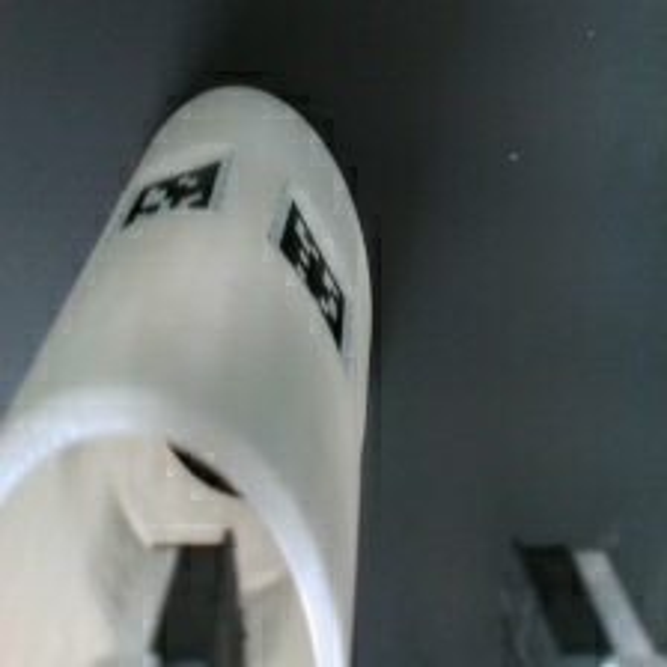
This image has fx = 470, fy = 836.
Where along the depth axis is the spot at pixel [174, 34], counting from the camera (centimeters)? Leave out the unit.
14.9
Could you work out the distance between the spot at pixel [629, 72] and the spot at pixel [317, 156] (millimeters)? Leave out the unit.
105
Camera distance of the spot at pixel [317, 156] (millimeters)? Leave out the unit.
144
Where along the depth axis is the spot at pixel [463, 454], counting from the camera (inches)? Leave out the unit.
7.1
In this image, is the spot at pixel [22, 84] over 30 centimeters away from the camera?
No
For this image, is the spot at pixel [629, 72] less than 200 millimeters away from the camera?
Yes
